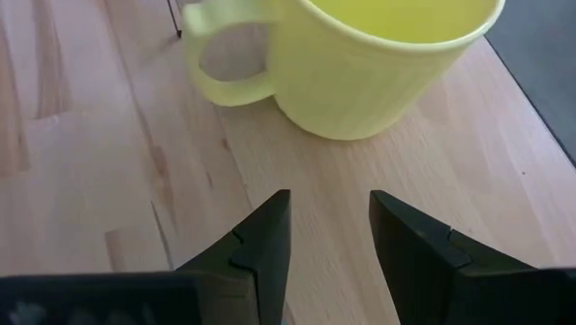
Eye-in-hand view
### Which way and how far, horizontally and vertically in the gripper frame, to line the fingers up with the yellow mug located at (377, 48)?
Aligning the claw with the yellow mug located at (377, 48) in the gripper's own frame takes 0.011m to the right and 0.051m up.

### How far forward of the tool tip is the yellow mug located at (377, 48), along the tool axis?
0.007m in the pointing direction.

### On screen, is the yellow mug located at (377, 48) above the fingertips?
Yes.

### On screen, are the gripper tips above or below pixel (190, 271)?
The gripper tips appear above pixel (190, 271) in the photo.

